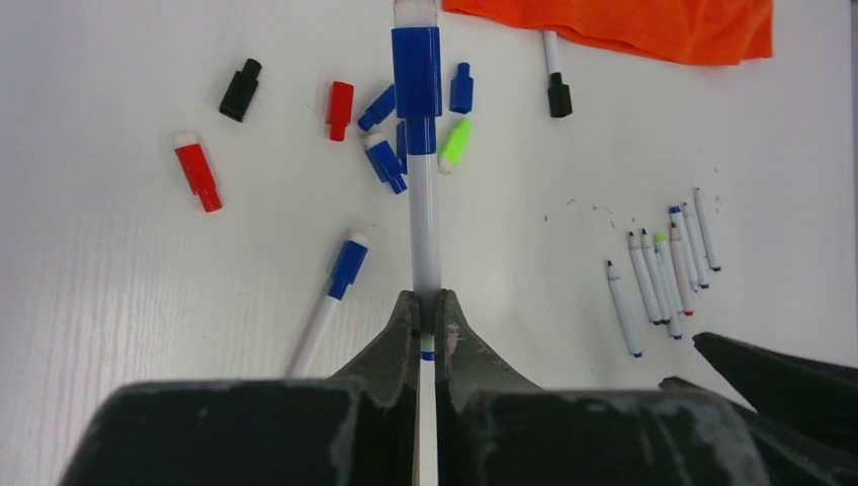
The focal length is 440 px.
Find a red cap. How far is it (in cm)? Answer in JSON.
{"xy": [341, 88], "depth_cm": 25.9}
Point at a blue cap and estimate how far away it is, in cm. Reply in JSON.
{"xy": [352, 252], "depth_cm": 25.7}
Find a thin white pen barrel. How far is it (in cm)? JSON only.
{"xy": [549, 35], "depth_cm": 34.2}
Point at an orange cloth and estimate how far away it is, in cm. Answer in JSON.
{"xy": [683, 30], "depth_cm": 40.7}
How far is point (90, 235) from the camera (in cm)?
21.0
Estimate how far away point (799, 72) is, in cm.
53.1
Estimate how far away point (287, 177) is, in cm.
25.4
